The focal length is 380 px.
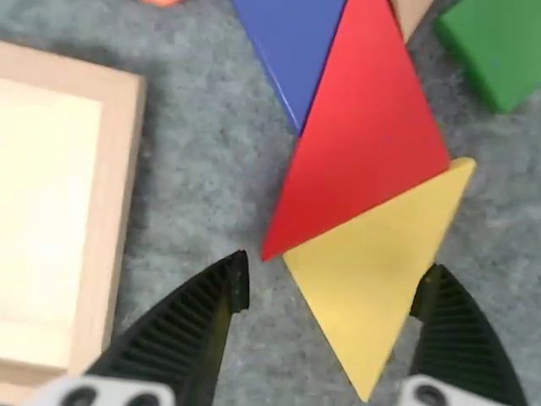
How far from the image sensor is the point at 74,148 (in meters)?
0.124

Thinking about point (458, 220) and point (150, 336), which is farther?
point (458, 220)

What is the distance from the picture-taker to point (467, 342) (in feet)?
0.286

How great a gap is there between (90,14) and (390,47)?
0.299 ft

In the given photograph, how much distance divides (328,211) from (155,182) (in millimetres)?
59

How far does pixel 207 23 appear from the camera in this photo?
11.9 cm

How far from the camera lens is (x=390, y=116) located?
0.122 meters

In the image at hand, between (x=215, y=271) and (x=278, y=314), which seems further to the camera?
(x=278, y=314)

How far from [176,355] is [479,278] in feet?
0.379

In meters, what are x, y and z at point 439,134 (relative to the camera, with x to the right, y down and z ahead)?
(0.056, -0.021, 0.125)

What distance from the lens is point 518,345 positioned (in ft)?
0.498

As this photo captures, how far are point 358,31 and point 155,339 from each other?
101 mm

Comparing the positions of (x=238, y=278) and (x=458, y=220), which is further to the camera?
(x=458, y=220)

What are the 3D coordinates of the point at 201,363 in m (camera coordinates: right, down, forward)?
(-0.014, 0.036, 0.085)

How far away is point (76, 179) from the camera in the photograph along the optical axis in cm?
12.6

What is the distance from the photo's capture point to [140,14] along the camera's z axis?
0.118 m

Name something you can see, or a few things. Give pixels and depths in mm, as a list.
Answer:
- dark blue triangle (292, 41): 115 mm
- yellow triangle (380, 262): 133 mm
- red triangle (363, 145): 124 mm

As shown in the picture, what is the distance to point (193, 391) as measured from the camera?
0.080 metres
